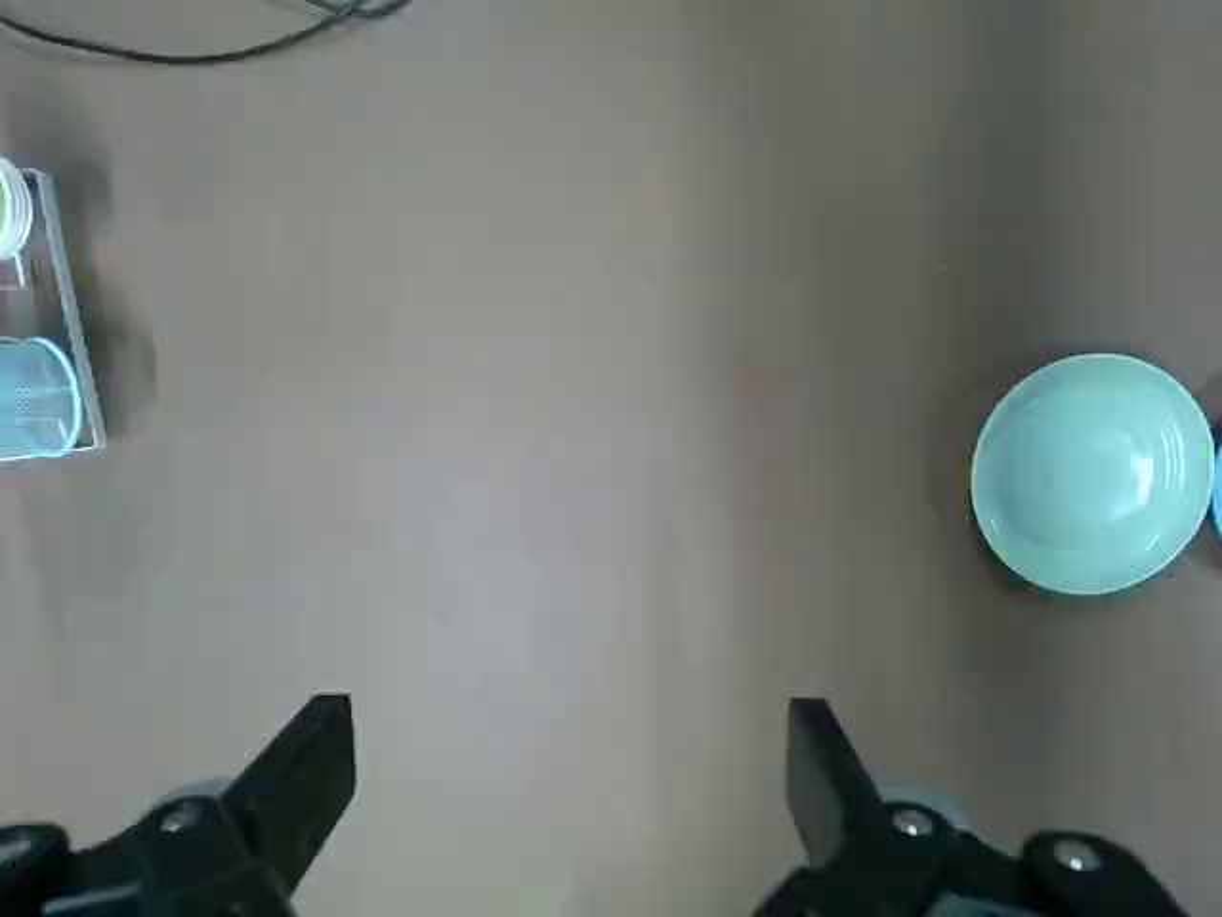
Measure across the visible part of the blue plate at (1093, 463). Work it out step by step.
Real span ≈ 17.8 cm
Edges: (1092, 354), (1092, 593)
Apparent span = 593 − 354 = 239 px
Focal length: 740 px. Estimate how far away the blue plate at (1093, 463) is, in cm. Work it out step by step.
Depth = focal length × real span ÷ apparent span = 740 × 17.8 ÷ 239 = 55.1 cm
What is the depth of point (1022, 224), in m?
0.57
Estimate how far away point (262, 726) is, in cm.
65.7
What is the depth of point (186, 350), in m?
0.62
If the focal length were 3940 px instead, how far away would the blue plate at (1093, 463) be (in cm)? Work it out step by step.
Depth = focal length × real span ÷ apparent span = 3940 × 17.8 ÷ 239 = 293.4 cm
